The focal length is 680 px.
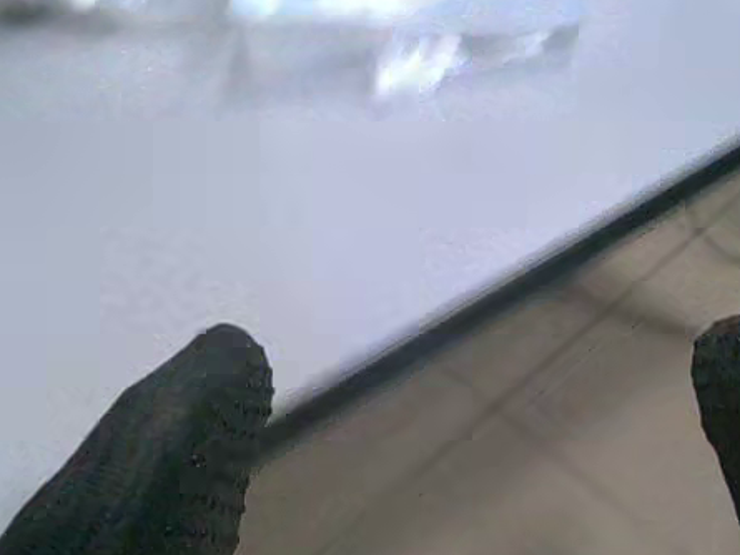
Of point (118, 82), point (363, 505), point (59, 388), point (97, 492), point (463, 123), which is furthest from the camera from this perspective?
point (363, 505)

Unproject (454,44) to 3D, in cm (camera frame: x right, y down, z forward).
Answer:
(3.6, -10.0, 29.0)

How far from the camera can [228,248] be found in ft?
0.71

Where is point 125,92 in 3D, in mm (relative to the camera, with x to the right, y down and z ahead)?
(-105, -80, 302)

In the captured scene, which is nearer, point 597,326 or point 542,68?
point 542,68

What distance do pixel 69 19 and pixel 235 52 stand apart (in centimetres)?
10.9

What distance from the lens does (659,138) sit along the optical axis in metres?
0.23

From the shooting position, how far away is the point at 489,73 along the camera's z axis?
27.5cm

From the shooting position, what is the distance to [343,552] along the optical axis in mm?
848

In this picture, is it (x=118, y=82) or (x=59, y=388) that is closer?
(x=59, y=388)

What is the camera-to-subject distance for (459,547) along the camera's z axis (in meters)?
0.83

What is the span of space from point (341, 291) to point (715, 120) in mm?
151

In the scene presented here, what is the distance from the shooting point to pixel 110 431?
0.239 feet

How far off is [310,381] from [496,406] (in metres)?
0.82

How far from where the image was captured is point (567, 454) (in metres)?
0.89

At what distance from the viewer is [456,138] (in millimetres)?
244

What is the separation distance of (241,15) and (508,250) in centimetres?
16.5

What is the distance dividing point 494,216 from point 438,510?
731mm

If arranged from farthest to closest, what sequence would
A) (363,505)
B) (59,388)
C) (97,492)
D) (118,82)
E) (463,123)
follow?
(363,505)
(118,82)
(463,123)
(59,388)
(97,492)

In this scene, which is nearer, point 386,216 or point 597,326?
point 386,216

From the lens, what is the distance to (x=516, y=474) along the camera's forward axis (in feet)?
2.88

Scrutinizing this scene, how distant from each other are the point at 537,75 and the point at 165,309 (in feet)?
0.56

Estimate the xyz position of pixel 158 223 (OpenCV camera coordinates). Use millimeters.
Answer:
(-69, -17, 229)
